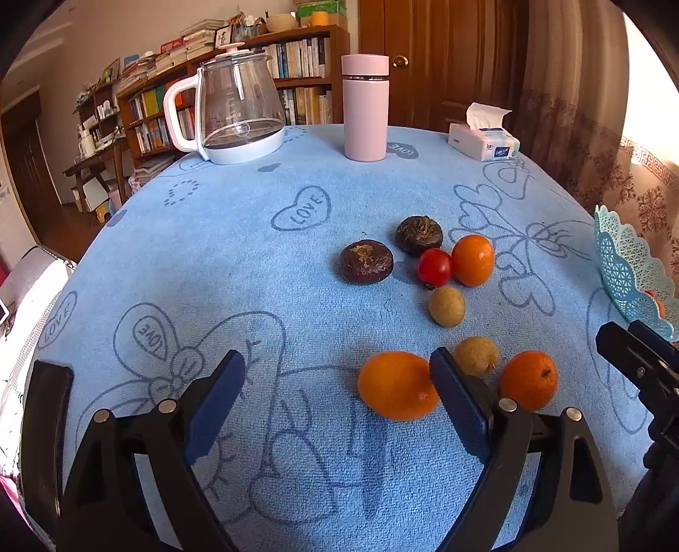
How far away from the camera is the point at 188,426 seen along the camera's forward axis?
60 mm

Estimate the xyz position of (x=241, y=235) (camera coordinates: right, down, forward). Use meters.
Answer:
(-0.090, -0.042, 0.233)

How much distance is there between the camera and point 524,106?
680 millimetres

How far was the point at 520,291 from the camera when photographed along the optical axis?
7.21 inches

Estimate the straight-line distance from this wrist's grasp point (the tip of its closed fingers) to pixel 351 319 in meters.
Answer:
0.043

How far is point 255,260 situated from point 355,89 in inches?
10.11

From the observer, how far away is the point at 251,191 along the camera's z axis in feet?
0.942

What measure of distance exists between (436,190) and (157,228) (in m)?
0.333

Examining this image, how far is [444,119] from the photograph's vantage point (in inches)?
40.69

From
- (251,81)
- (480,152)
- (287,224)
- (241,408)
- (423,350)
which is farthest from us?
(480,152)

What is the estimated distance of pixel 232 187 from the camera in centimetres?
29.6

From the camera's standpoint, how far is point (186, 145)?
1.125 feet

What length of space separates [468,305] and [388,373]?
99mm

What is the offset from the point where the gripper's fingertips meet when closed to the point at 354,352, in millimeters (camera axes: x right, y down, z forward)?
(11, 9, 24)

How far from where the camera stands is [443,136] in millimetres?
453

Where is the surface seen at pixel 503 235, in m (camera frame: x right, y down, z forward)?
(0.176, -0.048, 0.233)

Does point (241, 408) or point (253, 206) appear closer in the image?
point (241, 408)

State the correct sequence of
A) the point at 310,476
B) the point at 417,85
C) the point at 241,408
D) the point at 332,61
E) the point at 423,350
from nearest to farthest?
the point at 310,476 < the point at 241,408 < the point at 423,350 < the point at 332,61 < the point at 417,85

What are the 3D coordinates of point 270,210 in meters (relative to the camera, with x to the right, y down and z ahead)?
(-0.069, -0.073, 0.259)

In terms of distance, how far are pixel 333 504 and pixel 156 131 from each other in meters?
1.986

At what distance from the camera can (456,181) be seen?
1.005 ft

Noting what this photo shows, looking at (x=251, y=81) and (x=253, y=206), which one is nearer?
(x=253, y=206)

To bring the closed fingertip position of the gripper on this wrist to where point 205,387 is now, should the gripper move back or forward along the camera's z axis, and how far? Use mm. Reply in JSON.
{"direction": "back", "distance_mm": 52}

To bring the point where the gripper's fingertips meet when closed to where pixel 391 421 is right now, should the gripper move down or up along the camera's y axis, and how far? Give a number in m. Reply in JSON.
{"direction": "down", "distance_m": 0.041}

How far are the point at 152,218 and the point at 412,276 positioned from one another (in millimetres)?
298

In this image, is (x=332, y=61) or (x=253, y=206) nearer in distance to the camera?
(x=253, y=206)

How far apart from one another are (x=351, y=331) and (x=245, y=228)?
147 mm
